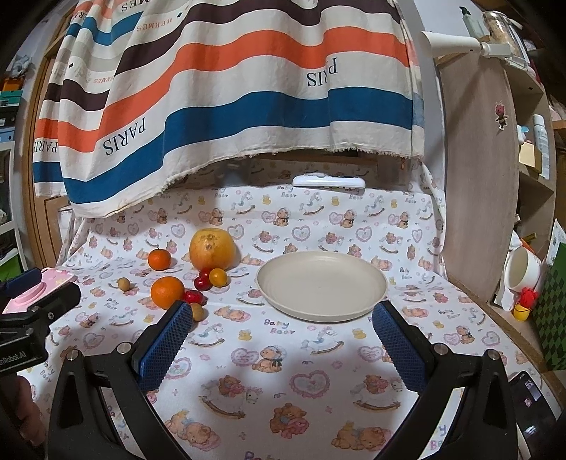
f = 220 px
between the spot at 253,53 and the spot at 443,266 which is further from camera Answer: The spot at 443,266.
How far is the spot at 224,132 from me, looking through this camera, in metres? No need to be exact. Answer: 0.36 m.
Guess how far the spot at 292,145 is from the lens. In metres, please. No need to be exact. Answer: 0.39 m.
How far does the spot at 201,68 lie from the point of view of this shot, in metres? No need to be exact. Answer: 0.28 m.
What distance is there between the spot at 253,53 and the spot at 201,68, in metres? No need to be exact. Answer: 0.10 m.
Tell me the distance from the viewpoint to the spot at 427,143. In metres, please. No need to be exact. Answer: 0.40 m.
Estimate depth: the spot at 213,413. In metres, please. No need to be exact. Answer: 0.13 m.
Measure the spot at 443,266 to the spot at 427,143, straight line. In metres, please. No need to be exact. Answer: 0.29 m.
